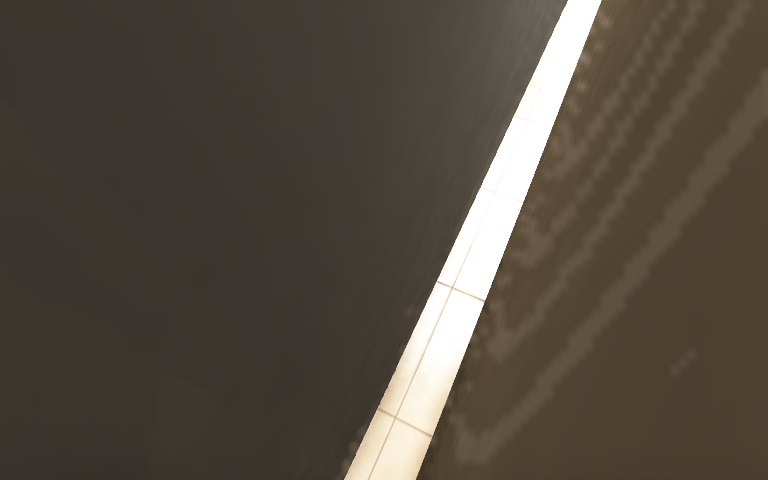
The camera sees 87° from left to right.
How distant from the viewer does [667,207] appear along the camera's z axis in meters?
0.085

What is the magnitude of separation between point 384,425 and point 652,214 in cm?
81.0

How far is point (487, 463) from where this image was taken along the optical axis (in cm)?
16.2

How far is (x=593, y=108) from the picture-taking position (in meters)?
0.302

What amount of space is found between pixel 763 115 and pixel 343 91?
15.9cm

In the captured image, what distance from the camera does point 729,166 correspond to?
6.6 centimetres

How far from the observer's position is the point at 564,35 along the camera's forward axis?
150.1 centimetres

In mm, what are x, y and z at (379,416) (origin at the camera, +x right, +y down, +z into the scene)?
(-9, 356, 816)

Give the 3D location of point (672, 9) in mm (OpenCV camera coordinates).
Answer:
(115, -92, 162)

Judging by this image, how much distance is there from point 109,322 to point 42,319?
0.020 m

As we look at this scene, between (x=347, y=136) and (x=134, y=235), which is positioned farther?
(x=347, y=136)

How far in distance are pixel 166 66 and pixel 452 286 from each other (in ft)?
2.968

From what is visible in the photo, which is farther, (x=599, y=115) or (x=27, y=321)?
(x=599, y=115)

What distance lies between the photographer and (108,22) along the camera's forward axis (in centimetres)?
8.6

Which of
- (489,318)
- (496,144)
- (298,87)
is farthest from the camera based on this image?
(496,144)

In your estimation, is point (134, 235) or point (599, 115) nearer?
point (134, 235)

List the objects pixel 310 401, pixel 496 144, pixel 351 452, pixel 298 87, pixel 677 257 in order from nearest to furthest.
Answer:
pixel 677 257 < pixel 298 87 < pixel 310 401 < pixel 351 452 < pixel 496 144

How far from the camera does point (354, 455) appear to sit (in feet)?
2.510

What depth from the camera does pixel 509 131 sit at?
124.0cm

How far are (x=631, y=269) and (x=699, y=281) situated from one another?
3.1cm

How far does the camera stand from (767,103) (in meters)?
0.062

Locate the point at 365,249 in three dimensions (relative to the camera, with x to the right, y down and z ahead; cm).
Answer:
(-1.5, 0.8, 32.3)

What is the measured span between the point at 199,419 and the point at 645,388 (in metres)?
0.181
